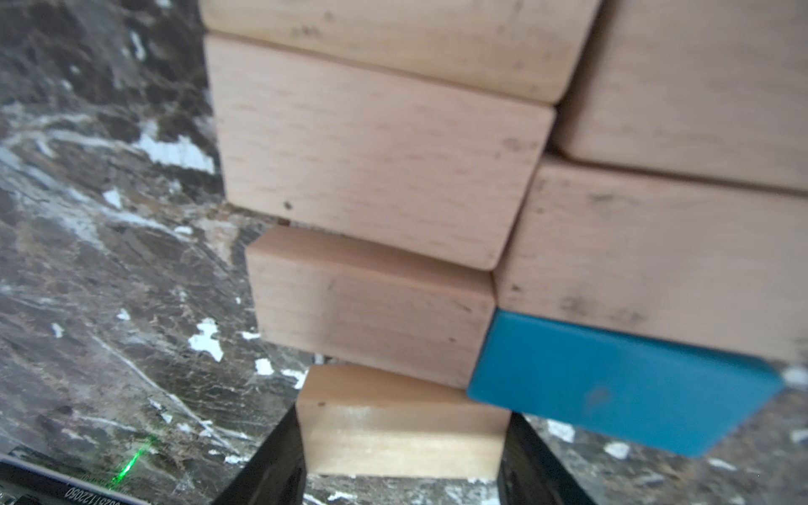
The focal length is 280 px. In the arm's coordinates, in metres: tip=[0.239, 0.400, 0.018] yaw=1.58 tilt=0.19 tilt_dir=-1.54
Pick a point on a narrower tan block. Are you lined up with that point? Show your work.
Narrower tan block: pixel (492, 44)
Where the gripper would land: (402, 415)
Error right in the image ≈ 0.015 m
Error up in the image ≈ 0.095 m
Image right, in the arm's axes = (cos(yaw), sin(yaw)) = (cos(1.58), sin(1.58)) = (-0.009, 1.000)
Image up, in the arm's axes = (-sin(yaw), cos(yaw)) = (-1.000, -0.009)
Move = error right · image right + error up · image up = 0.015 · (-0.009, 1.000) + 0.095 · (-1.000, -0.009) = (-0.095, 0.014) m
Target = tip + move = (0.239, 0.400) + (-0.095, 0.014) = (0.144, 0.414) m
Distance to move = √((-0.095)² + 0.014²) = 0.096 m
Lined up (within 0.02 m)? 0.096 ≥ 0.02, so no
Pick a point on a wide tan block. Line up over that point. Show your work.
Wide tan block: pixel (666, 258)
Where the gripper would land: (402, 415)
Error right in the image ≈ 0.050 m
Error up in the image ≈ 0.064 m
Image right, in the arm's axes = (cos(yaw), sin(yaw)) = (cos(1.58), sin(1.58)) = (-0.009, 1.000)
Image up, in the arm's axes = (-sin(yaw), cos(yaw)) = (-1.000, -0.009)
Move = error right · image right + error up · image up = 0.050 · (-0.009, 1.000) + 0.064 · (-1.000, -0.009) = (-0.064, 0.049) m
Target = tip + move = (0.239, 0.400) + (-0.064, 0.049) = (0.175, 0.449) m
Distance to move = √((-0.064)² + 0.049²) = 0.081 m
Lined up before the move (within 0.02 m)? 0.081 ≥ 0.02, so no
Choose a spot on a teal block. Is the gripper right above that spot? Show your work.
Teal block: pixel (663, 395)
Where the gripper would land: (402, 415)
Error right in the image ≈ 0.062 m
Error up in the image ≈ 0.031 m
Image right, in the arm's axes = (cos(yaw), sin(yaw)) = (cos(1.58), sin(1.58)) = (-0.009, 1.000)
Image up, in the arm's axes = (-sin(yaw), cos(yaw)) = (-1.000, -0.009)
Move = error right · image right + error up · image up = 0.062 · (-0.009, 1.000) + 0.031 · (-1.000, -0.009) = (-0.032, 0.062) m
Target = tip + move = (0.239, 0.400) + (-0.032, 0.062) = (0.207, 0.462) m
Distance to move = √((-0.032)² + 0.062²) = 0.070 m
Lined up (within 0.02 m)? 0.070 ≥ 0.02, so no
